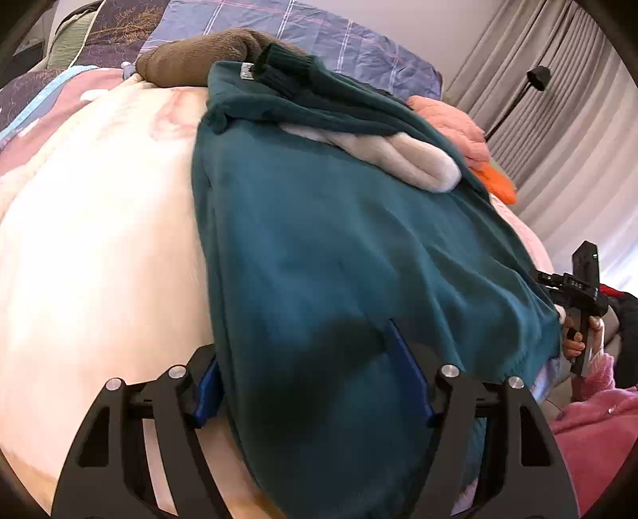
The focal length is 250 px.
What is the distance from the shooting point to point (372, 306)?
13.0 cm

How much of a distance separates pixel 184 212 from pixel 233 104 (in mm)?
128

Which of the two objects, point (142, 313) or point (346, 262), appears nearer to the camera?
point (142, 313)

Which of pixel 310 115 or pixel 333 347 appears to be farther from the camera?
pixel 310 115

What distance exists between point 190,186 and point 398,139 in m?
0.213

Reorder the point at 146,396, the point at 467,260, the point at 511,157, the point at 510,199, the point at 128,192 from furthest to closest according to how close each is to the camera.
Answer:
the point at 511,157
the point at 510,199
the point at 467,260
the point at 128,192
the point at 146,396

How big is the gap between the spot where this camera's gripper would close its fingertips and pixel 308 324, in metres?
0.020

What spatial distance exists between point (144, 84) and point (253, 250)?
1.763 ft

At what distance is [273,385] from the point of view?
0.091 m

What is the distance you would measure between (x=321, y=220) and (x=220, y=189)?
66 millimetres

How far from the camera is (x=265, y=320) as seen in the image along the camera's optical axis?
101 millimetres

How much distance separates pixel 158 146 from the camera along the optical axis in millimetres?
173

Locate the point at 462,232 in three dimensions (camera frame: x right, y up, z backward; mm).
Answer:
(158, 30, -228)

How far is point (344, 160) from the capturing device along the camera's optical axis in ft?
0.744

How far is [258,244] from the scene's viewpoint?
0.122m

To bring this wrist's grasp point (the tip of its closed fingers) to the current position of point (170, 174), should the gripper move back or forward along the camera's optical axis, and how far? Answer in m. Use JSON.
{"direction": "forward", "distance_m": 0.027}

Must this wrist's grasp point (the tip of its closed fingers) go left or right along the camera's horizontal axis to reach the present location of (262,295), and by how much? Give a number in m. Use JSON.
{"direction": "left", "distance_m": 0.024}

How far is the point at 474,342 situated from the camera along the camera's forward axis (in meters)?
0.136

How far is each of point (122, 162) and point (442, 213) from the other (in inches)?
12.38

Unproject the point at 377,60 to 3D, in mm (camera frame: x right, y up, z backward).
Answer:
(303, 989, -883)

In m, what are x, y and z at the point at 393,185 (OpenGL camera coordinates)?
(0.078, 0.075, -0.229)

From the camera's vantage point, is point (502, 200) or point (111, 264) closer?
point (111, 264)

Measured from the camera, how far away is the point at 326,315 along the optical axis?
11.8 centimetres

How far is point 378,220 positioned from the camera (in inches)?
6.86

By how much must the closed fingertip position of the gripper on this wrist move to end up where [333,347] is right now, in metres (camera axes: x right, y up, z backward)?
(0.008, -0.007, 0.021)

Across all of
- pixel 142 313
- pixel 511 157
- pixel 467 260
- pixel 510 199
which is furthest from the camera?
pixel 511 157

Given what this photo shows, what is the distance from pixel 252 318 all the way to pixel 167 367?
1.93 inches
